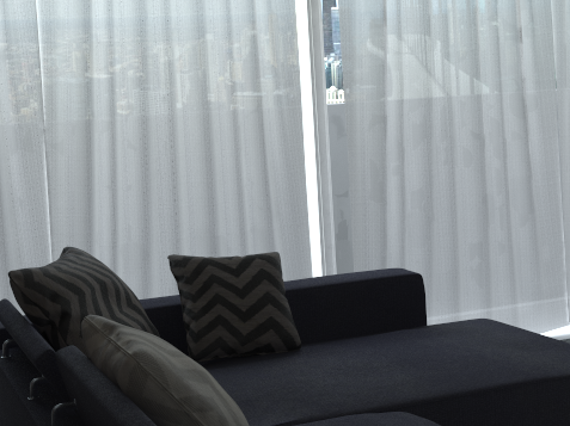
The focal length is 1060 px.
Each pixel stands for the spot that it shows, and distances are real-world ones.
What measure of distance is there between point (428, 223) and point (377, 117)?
0.54 metres

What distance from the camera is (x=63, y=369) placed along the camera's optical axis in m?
2.58

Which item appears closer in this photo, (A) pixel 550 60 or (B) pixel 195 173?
(B) pixel 195 173

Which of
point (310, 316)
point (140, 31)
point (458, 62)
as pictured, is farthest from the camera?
point (458, 62)

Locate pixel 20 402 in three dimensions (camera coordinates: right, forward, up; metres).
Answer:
(-0.70, 2.85, -0.50)

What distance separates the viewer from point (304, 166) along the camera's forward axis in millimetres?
4565

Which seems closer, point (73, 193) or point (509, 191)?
point (73, 193)

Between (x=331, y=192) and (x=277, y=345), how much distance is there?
1.23 m

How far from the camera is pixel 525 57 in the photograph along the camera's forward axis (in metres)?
4.93

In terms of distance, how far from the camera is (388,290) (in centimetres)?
403

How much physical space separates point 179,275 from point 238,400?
69 cm

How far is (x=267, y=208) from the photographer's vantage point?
176 inches

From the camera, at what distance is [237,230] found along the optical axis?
447 centimetres

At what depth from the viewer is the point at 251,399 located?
124 inches

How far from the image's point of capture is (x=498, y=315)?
498 centimetres

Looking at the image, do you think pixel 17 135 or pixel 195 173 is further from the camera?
pixel 195 173

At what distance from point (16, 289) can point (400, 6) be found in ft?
7.60

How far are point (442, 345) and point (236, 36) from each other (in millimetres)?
1603

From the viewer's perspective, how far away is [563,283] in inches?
200

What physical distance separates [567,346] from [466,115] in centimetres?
145

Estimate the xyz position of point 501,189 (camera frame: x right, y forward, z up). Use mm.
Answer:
(1000, 4906, 113)

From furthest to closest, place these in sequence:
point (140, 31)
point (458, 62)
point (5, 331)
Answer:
1. point (458, 62)
2. point (140, 31)
3. point (5, 331)

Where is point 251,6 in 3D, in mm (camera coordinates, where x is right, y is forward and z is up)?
(-140, 4362, 865)
